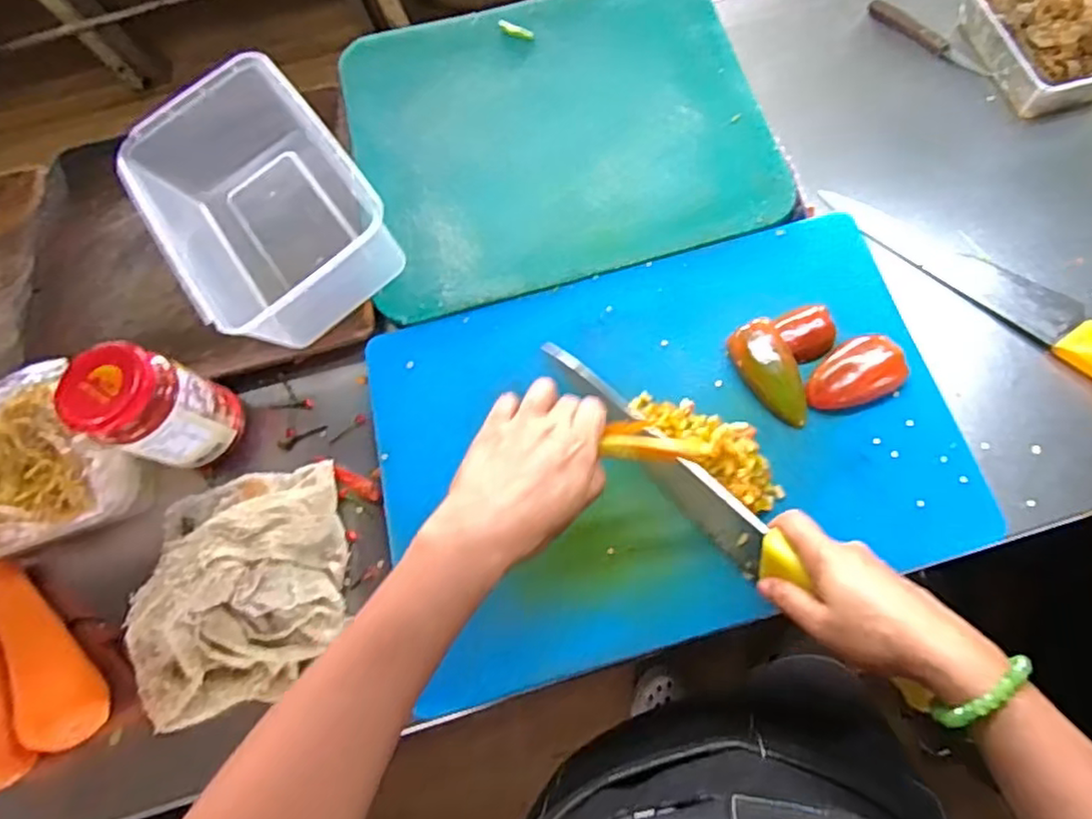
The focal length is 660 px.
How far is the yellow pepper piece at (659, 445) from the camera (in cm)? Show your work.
Endpoints: (599, 444), (709, 449)
Physical size ≈ 7.4 cm
Size in the image = √((709 − 599)² + (449 − 444)²) = 110 px
Distance from the camera = focal length × physical size / size in the image = 660 × 7.4 / 110 = 44.4 cm
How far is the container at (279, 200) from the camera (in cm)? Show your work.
Endpoints: (178, 96), (337, 326)
Physical size ≈ 24.7 cm
Size in the image = √((337 − 178)² + (326 − 96)²) = 280 px
Distance from the camera = focal length × physical size / size in the image = 660 × 24.7 / 280 = 58.2 cm
